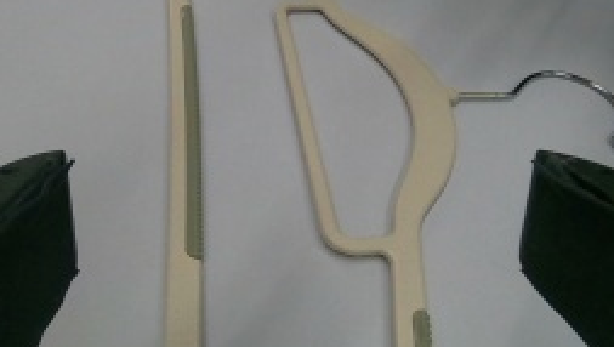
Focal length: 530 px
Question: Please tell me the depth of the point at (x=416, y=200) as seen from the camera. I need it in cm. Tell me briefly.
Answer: The camera sees the point at (x=416, y=200) at a depth of 20.9 cm.

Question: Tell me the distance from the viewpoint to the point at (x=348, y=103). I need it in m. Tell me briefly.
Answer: The point at (x=348, y=103) sits 0.241 m from the camera.

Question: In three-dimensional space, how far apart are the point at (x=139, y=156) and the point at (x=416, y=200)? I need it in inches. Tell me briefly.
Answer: The point at (x=416, y=200) lies at a distance from the point at (x=139, y=156) of about 4.3 in.

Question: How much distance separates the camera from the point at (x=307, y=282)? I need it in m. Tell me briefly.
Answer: The range from the camera to the point at (x=307, y=282) is 0.183 m.

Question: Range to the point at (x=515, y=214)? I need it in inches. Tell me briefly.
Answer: The point at (x=515, y=214) lies at roughly 8.4 in from the camera.

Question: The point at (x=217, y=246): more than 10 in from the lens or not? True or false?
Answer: False.

